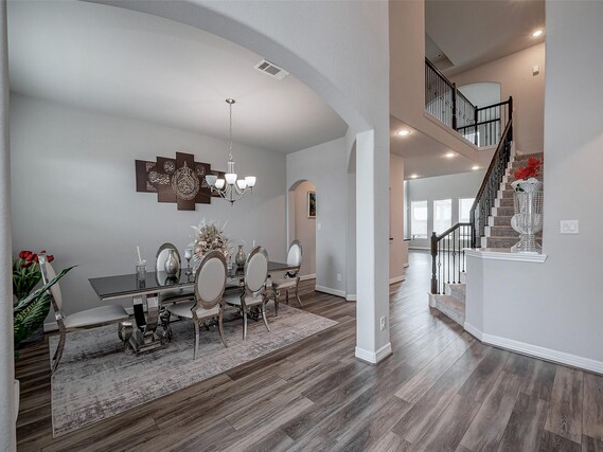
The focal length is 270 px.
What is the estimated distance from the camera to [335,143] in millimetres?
5237

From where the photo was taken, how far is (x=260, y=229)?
5.82m

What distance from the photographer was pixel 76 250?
381 centimetres

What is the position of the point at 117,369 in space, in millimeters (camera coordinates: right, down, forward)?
(-1734, 1358, 2576)

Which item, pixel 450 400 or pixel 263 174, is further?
pixel 263 174

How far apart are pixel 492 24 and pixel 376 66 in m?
5.85

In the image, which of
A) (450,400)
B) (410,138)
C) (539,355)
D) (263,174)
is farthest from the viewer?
(263,174)

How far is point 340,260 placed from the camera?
505 centimetres

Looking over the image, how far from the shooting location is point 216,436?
1727 mm

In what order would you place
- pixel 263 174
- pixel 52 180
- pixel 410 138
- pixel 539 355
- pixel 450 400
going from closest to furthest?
1. pixel 450 400
2. pixel 539 355
3. pixel 52 180
4. pixel 410 138
5. pixel 263 174

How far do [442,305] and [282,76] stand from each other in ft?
12.3

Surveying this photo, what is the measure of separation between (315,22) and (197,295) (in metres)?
2.64

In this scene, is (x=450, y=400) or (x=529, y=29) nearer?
(x=450, y=400)

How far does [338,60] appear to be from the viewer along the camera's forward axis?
222 centimetres

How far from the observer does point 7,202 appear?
3.04 feet

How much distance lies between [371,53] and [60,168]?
4203 mm

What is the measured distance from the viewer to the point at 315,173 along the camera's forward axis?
562 centimetres

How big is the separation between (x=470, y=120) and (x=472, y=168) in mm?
1428

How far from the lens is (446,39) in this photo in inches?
262

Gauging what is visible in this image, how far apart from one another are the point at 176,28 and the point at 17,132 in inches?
111

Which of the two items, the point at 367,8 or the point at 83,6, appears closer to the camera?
the point at 83,6

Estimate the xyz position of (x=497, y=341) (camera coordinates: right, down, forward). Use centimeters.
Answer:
(210, 124, 282)

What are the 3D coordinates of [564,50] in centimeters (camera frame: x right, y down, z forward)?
(248, -166, 245)
